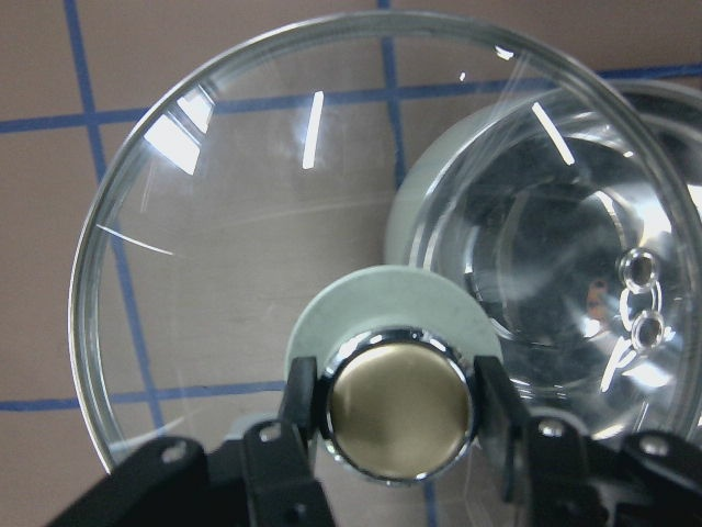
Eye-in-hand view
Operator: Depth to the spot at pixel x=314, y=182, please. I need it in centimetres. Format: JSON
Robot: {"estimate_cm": 41.5}
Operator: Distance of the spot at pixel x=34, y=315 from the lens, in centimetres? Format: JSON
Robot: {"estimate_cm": 43.8}
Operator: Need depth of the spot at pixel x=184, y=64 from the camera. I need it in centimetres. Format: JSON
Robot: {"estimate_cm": 39.4}
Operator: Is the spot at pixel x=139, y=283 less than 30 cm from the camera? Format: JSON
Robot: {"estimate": false}
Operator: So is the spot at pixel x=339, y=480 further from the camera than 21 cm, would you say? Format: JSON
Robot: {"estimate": true}
